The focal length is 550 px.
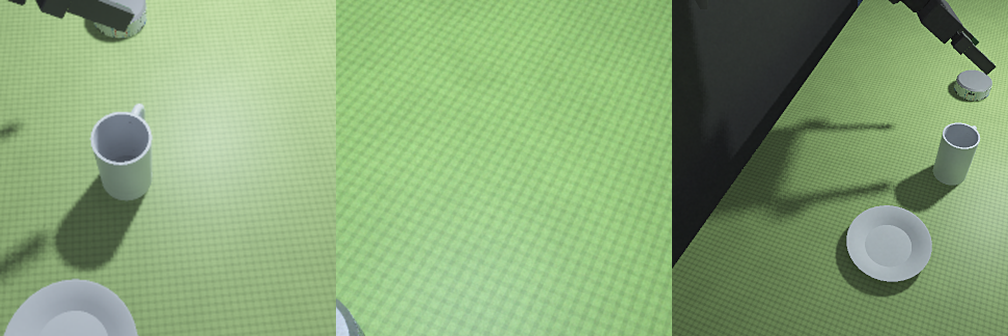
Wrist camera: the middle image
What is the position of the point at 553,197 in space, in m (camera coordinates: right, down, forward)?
(0.037, 0.022, 0.405)

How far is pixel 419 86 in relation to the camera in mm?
474

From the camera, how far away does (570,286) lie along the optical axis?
14.25 inches

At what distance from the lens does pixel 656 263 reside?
370 mm

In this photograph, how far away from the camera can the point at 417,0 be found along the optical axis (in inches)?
21.27

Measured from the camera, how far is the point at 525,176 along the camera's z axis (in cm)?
41.7

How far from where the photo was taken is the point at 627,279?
14.29 inches

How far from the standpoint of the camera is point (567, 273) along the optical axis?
1.206 ft

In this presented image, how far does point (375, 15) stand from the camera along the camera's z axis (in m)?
0.527

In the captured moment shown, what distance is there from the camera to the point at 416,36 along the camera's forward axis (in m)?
0.511
